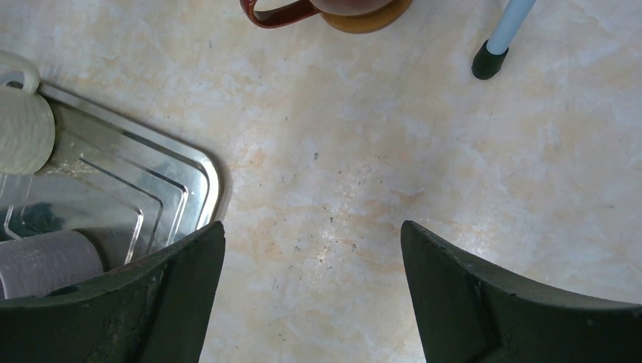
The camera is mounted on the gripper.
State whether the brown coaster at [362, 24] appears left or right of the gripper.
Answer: Looks like right.
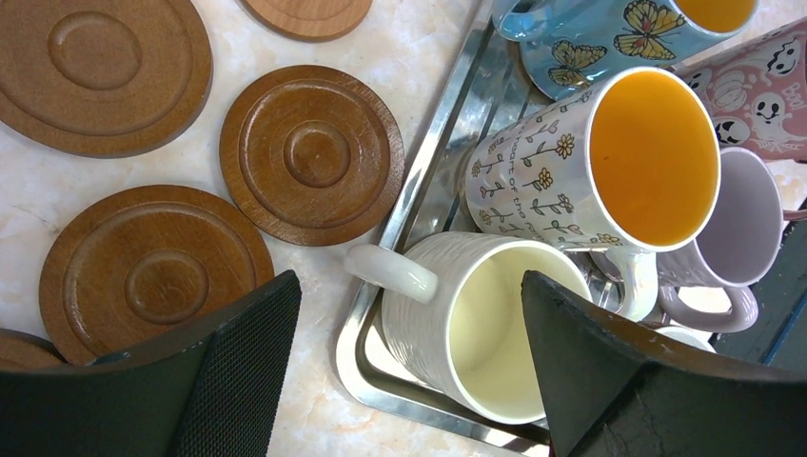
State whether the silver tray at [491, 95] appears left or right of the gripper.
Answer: Looks like right.
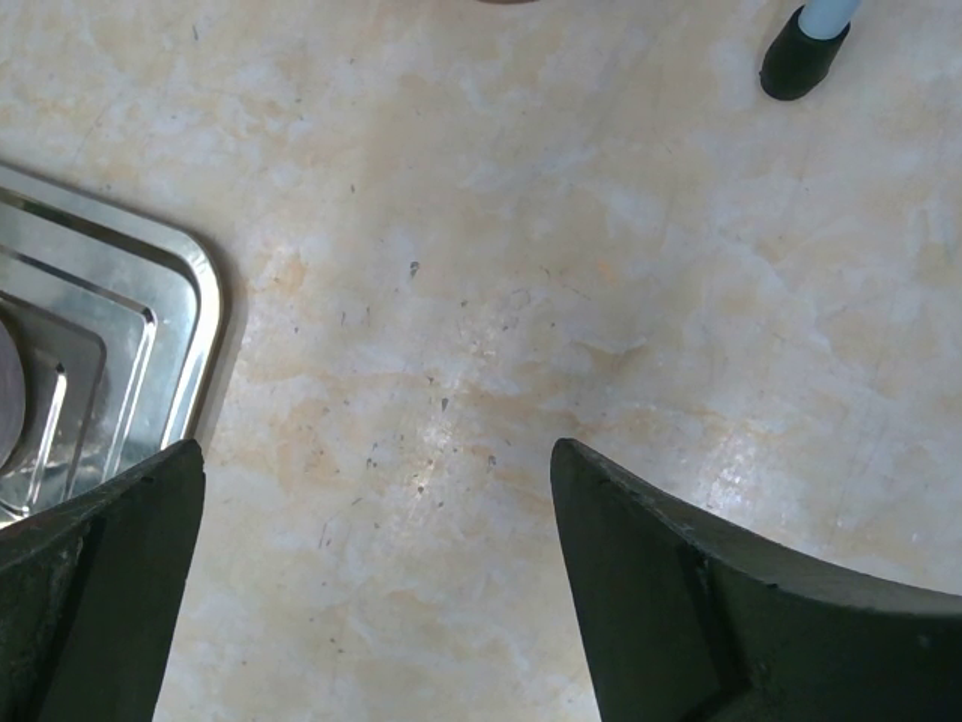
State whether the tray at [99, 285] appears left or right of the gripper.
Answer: Looks like left.
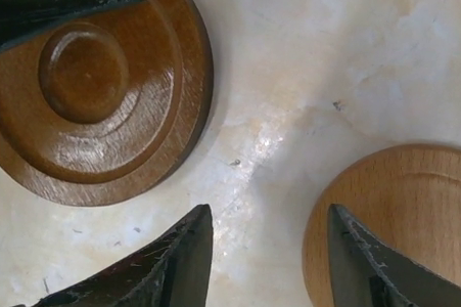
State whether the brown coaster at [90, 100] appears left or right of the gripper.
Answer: Looks like left.
